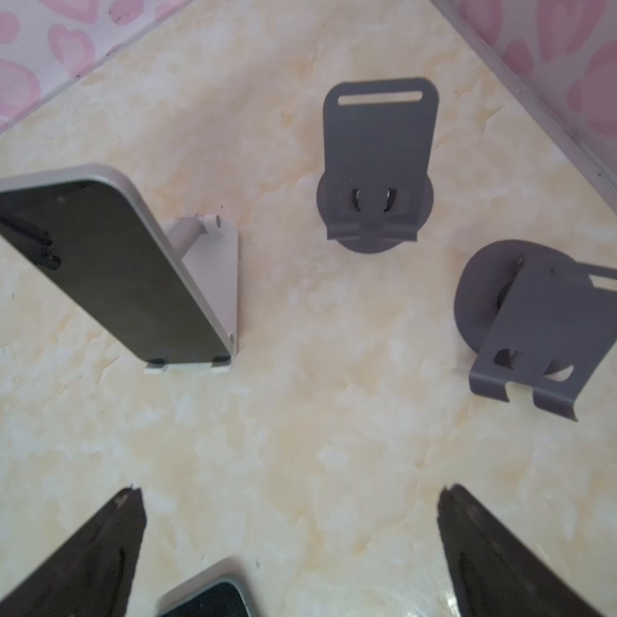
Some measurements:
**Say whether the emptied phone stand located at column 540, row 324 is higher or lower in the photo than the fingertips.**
Higher

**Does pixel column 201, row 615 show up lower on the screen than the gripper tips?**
Yes

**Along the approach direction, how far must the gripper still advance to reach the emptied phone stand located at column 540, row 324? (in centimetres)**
10.3 cm

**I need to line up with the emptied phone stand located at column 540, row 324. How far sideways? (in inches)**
Right by 5.5 in

